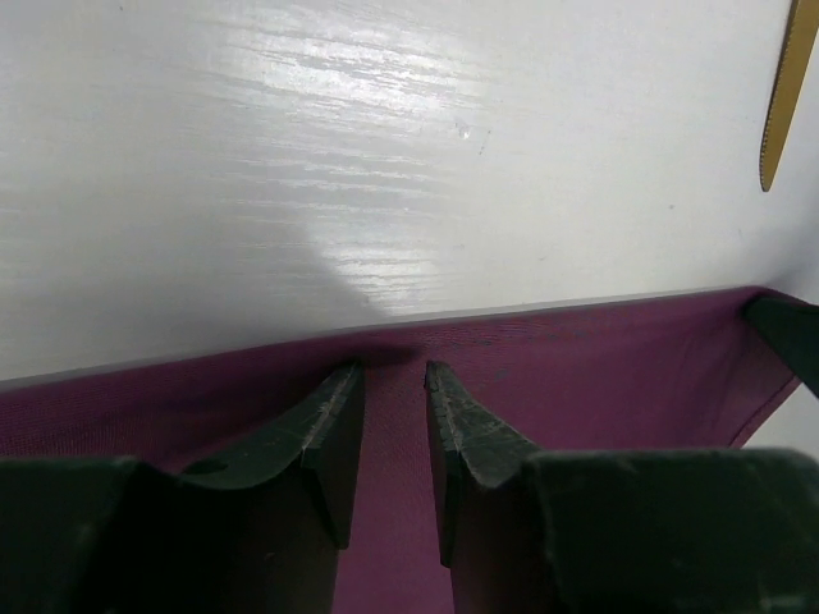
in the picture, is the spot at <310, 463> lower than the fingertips Yes
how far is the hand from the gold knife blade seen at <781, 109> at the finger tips About 200 mm
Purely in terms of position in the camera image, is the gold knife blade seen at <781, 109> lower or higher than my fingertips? Higher
